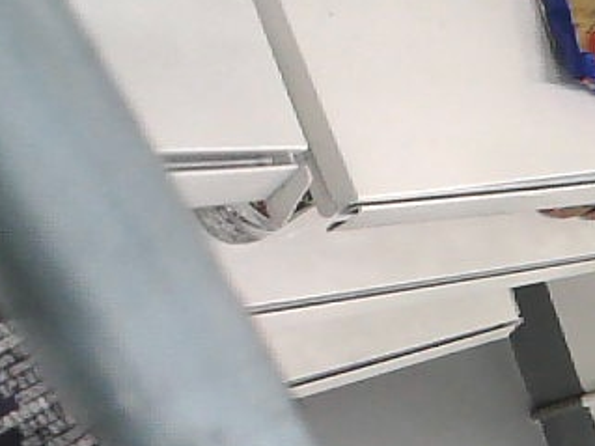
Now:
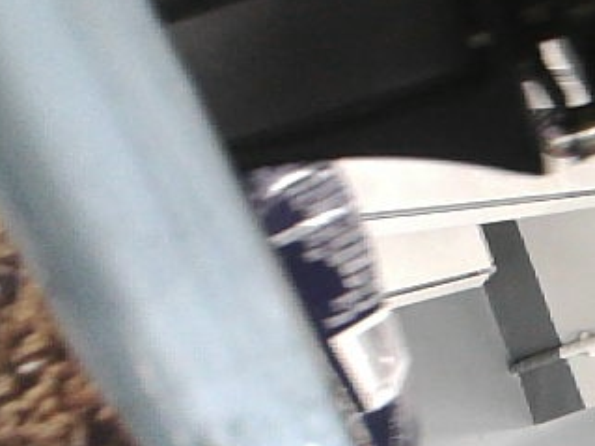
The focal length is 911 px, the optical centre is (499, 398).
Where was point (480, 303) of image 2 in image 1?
[505, 354]
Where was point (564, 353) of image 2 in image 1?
[586, 402]
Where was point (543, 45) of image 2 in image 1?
moved
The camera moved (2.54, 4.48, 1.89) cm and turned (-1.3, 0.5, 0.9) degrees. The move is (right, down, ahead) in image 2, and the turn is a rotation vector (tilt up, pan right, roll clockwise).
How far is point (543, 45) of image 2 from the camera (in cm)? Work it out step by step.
Same point in image 1: it moved, so can't triangulate
Estimated depth ~ 14.1 cm
